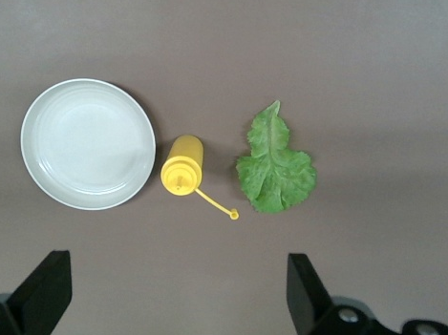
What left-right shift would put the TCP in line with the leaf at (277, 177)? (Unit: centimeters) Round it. Right: 12 cm
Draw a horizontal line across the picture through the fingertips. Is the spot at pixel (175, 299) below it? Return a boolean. True
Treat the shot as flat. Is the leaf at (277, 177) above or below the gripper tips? Above
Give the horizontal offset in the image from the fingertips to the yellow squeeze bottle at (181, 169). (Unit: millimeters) Left: 15 mm
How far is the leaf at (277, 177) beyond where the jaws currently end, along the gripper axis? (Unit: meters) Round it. 0.39 m
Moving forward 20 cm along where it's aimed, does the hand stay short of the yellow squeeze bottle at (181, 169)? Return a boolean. True
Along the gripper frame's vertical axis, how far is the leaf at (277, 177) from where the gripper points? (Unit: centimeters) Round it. Down: 6 cm
